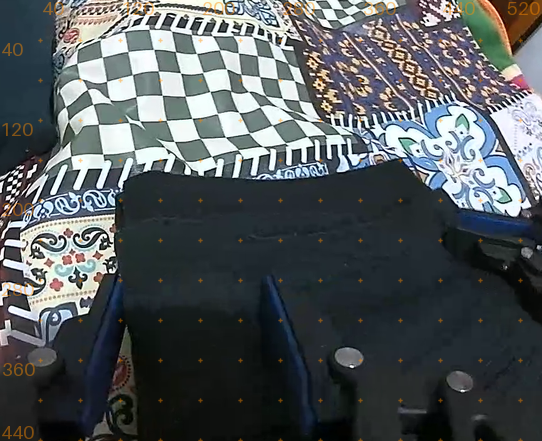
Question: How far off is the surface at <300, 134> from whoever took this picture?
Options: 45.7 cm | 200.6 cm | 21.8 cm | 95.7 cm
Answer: 21.8 cm

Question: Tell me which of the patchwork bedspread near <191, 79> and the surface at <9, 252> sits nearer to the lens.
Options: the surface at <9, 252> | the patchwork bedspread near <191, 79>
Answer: the surface at <9, 252>

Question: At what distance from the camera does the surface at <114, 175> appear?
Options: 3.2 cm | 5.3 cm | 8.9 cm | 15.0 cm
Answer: 15.0 cm

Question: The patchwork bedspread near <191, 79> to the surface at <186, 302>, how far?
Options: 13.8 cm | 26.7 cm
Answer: 13.8 cm

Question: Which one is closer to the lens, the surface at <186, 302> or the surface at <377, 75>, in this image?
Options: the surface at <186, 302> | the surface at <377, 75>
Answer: the surface at <186, 302>

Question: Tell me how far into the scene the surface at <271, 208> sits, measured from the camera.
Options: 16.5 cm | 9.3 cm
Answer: 16.5 cm

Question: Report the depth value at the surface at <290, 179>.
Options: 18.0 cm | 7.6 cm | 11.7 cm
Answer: 18.0 cm

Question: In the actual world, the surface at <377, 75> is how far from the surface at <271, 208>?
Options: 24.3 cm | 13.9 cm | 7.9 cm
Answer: 24.3 cm

